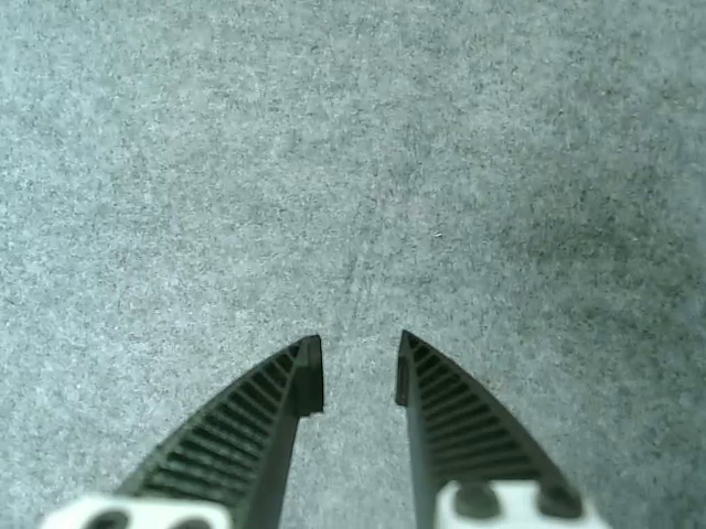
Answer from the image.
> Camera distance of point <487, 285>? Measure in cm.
The camera sees point <487, 285> at a depth of 26.0 centimetres.
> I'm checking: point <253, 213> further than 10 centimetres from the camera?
Yes
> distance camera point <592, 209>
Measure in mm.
Point <592, 209> lies at roughly 256 millimetres from the camera.
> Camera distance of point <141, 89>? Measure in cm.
From the viewpoint of this photo, point <141, 89> is 26.2 centimetres away.
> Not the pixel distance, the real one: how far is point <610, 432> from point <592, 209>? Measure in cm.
Going straight from point <610, 432> to point <592, 209> covers 11.6 centimetres.
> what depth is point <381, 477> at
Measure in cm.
Point <381, 477> sits 25.2 centimetres from the camera.
